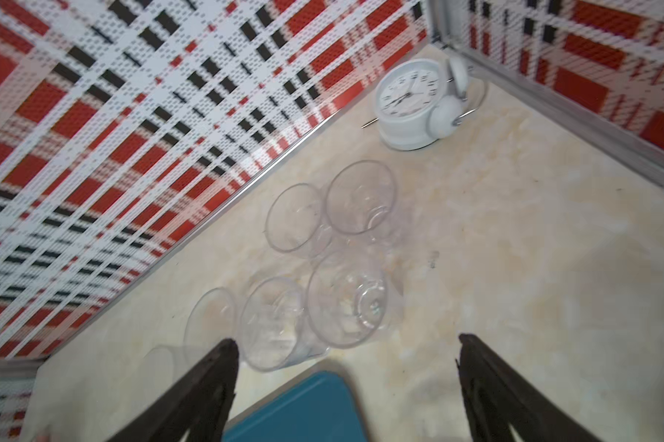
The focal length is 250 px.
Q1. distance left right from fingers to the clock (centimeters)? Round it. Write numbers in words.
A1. right by nine centimetres

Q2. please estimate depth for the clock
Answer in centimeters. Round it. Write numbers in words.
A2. thirty-three centimetres

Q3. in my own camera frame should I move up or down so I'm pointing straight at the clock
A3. up

